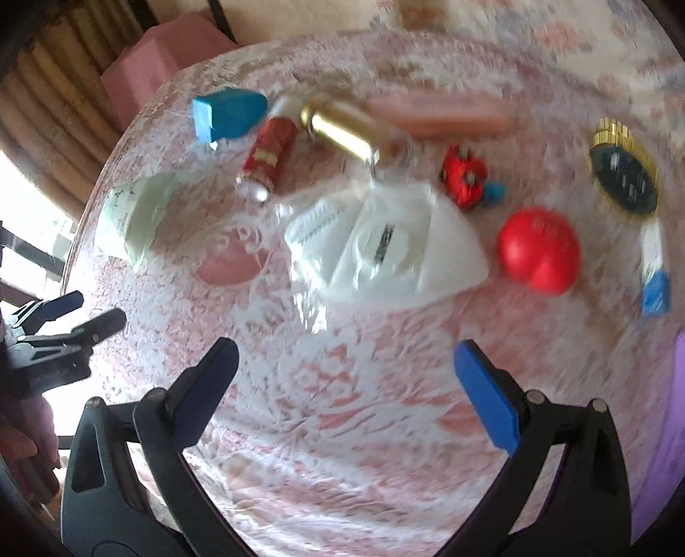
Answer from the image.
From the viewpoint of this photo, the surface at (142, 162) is 11 in away.
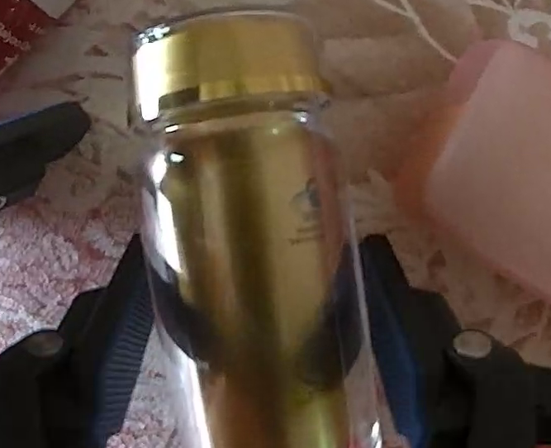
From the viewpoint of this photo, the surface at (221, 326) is 4 in away.
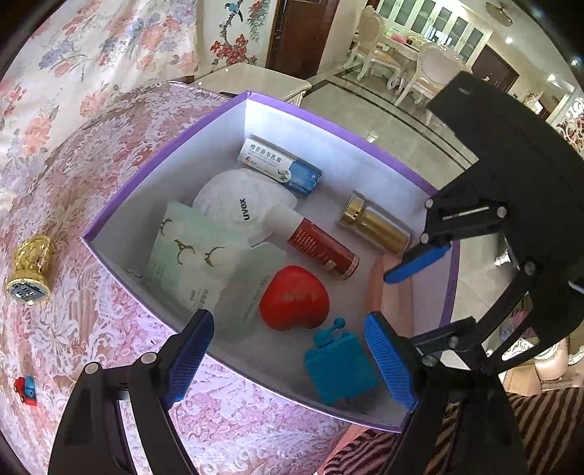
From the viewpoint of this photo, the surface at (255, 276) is 8 in away.
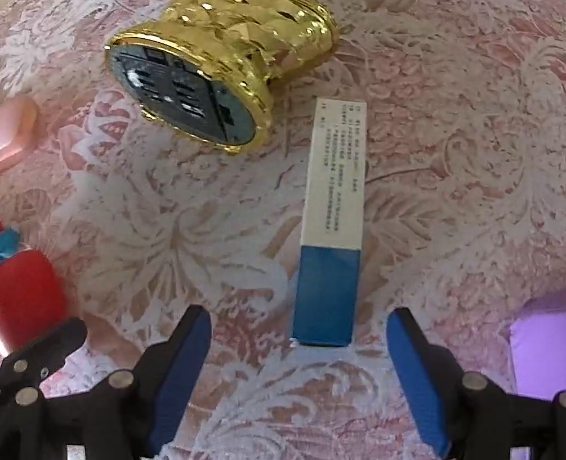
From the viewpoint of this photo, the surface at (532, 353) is 5 in away.
